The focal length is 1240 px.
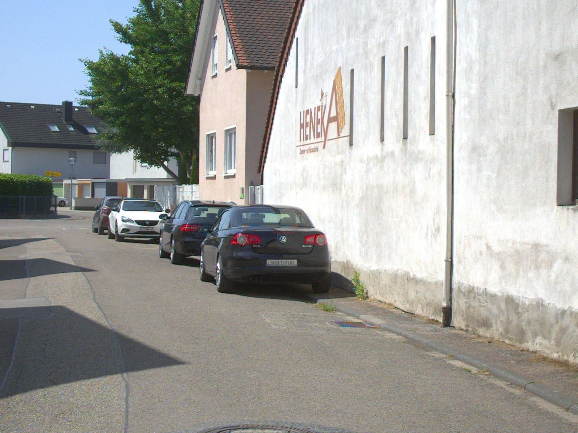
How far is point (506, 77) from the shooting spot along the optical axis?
13143 mm

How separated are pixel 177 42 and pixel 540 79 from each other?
40.1m

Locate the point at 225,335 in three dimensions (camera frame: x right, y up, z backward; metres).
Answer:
(-0.69, -1.27, -13.27)

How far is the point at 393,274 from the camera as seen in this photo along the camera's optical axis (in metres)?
17.7

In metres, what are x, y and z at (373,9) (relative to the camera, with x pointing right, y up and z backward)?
(1.31, 3.18, -19.11)

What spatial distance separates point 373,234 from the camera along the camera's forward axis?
19.0m

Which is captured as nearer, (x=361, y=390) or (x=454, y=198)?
(x=361, y=390)

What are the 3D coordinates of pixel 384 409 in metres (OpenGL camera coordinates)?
(0.69, -1.38, -8.95)

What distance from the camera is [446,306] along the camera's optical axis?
50.1 ft

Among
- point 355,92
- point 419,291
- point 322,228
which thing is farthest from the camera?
point 355,92

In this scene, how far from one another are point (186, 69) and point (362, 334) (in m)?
37.6

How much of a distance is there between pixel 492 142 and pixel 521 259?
1.58 m

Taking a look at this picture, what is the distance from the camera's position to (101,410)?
8.68 m

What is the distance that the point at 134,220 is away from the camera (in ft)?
133

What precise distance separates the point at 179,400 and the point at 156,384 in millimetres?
828

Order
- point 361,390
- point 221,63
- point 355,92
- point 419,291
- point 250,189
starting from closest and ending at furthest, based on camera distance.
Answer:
point 361,390 < point 419,291 < point 355,92 < point 250,189 < point 221,63

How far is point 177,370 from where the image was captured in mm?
10540

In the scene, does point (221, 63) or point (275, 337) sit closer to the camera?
point (275, 337)

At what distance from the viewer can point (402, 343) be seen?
13.5 m

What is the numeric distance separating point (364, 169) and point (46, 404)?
11290mm

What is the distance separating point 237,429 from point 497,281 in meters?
5.91

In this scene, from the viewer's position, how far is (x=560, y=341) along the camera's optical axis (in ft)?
38.4

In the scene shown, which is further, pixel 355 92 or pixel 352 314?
pixel 355 92
